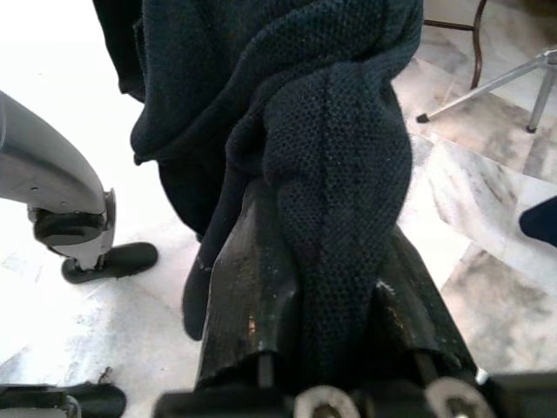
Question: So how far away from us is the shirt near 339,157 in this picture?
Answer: That's 57 mm.

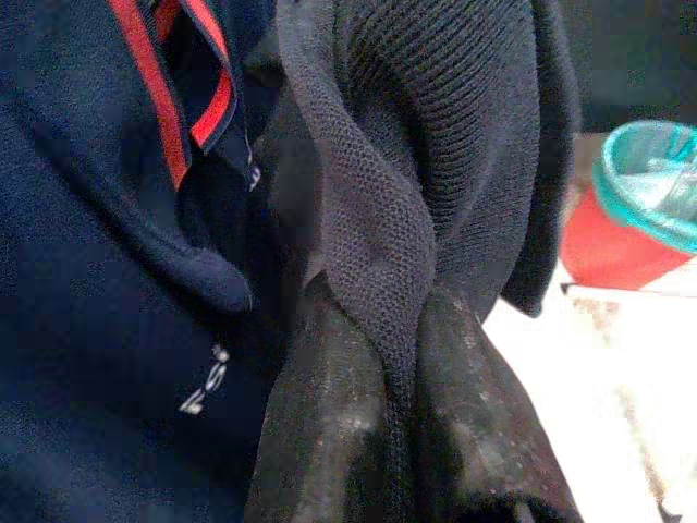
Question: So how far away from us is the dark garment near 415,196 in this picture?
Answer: That's 73 mm.

